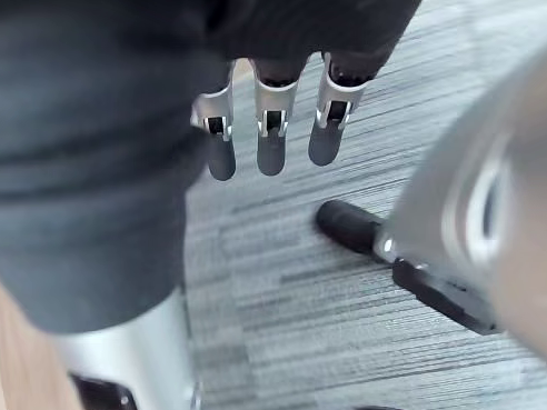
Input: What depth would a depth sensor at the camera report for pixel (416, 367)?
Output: 23 in
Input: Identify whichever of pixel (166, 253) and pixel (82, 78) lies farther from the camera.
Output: pixel (166, 253)
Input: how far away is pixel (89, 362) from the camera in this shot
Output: 3 in
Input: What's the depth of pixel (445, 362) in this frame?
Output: 22 in
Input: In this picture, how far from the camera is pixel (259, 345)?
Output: 24 in
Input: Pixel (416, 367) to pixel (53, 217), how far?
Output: 25 in
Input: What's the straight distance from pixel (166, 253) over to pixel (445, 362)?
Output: 25 in
